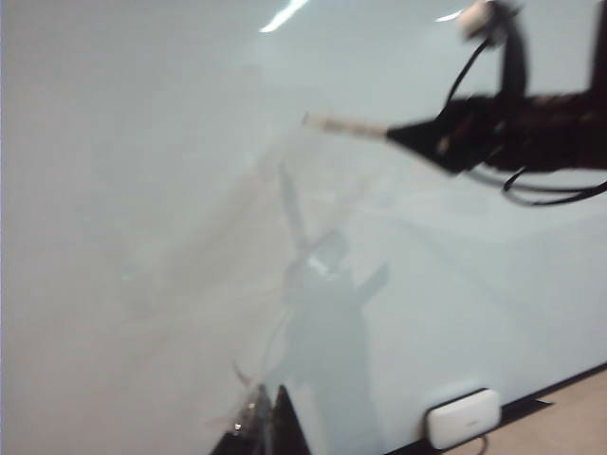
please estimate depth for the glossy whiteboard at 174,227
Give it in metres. 0.49
